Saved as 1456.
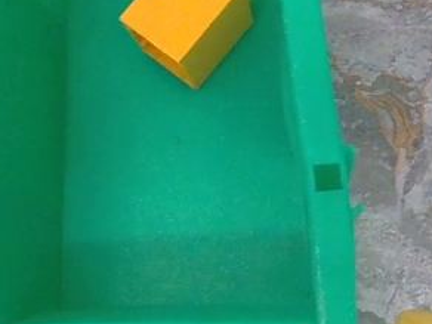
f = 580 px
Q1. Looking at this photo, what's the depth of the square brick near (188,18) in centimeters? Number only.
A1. 21.3

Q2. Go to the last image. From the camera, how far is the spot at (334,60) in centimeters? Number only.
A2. 23.3

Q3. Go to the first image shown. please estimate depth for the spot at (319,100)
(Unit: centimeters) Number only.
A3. 15.1

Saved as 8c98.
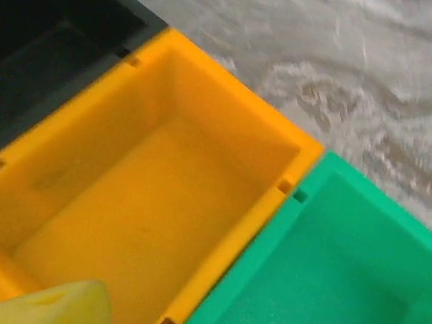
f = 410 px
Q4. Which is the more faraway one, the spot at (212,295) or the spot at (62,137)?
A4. spot at (62,137)

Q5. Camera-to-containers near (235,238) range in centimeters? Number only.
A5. 20.3

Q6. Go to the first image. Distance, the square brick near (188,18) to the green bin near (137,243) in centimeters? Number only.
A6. 9.0

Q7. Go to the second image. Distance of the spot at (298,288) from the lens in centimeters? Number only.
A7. 26.8

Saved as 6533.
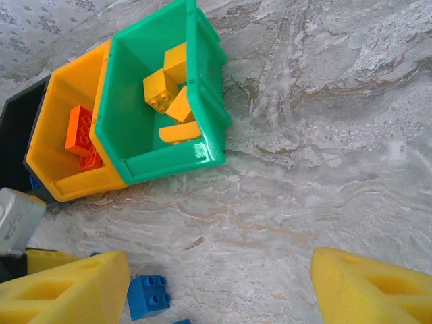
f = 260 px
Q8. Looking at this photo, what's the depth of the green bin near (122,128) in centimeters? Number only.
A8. 28.7

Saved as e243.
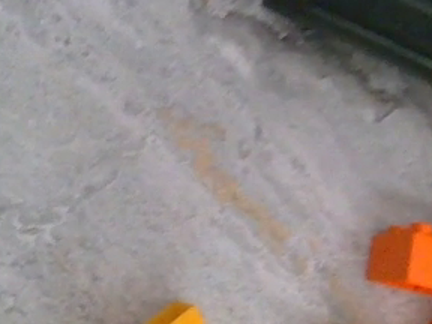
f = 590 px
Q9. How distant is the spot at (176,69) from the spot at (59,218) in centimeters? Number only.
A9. 7.4

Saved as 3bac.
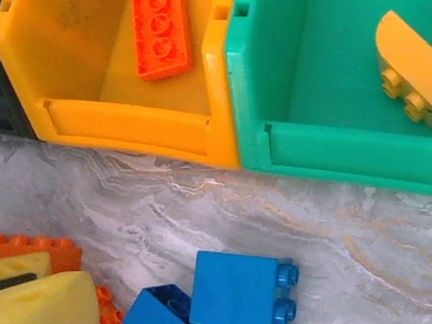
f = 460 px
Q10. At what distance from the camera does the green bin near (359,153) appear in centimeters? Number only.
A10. 18.7

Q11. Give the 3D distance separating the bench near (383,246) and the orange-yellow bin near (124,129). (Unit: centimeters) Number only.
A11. 13.9

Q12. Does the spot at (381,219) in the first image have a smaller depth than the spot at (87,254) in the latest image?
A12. Yep.

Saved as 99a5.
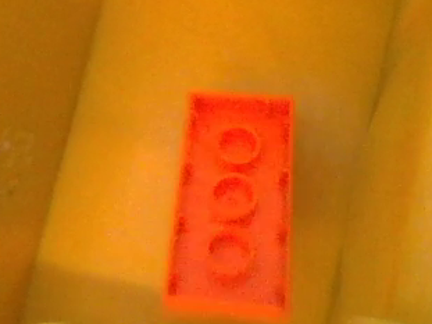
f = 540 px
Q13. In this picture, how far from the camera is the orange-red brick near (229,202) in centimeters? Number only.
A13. 13.9

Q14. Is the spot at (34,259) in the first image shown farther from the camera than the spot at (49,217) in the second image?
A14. Nope.

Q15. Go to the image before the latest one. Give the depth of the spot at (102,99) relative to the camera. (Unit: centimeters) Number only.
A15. 28.8

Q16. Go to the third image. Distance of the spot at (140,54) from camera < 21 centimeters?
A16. Nope.

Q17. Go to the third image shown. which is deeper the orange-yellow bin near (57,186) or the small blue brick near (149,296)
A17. orange-yellow bin

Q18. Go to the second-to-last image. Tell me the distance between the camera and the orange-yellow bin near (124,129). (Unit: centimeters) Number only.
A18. 23.6

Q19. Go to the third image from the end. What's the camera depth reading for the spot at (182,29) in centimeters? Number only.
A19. 24.1

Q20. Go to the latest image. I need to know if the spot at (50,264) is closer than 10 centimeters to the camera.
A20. Nope.

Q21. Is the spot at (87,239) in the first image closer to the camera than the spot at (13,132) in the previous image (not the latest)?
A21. Yep.

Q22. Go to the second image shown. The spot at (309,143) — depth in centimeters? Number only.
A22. 22.8

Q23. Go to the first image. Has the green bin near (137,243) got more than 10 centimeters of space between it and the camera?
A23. Yep.

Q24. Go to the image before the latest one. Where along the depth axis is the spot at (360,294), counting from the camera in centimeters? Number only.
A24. 21.8

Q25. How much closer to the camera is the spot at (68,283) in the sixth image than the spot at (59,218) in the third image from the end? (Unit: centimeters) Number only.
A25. 3.4

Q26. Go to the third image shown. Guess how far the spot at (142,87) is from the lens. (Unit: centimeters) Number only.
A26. 33.8

